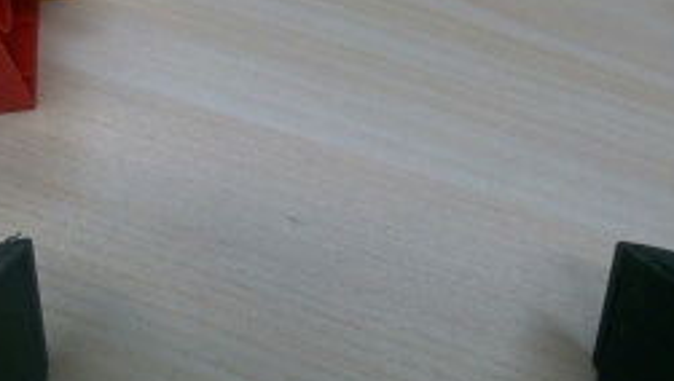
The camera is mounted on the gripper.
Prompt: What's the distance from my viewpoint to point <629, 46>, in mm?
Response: Somewhere near 141 mm.

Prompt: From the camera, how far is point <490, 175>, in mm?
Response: 119 mm from the camera.

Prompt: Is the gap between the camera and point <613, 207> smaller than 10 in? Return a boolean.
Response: True

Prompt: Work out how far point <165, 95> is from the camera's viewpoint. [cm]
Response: 12.2 cm or so.

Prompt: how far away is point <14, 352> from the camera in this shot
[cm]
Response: Approximately 6.9 cm.

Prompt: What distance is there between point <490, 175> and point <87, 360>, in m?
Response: It's about 0.082 m.

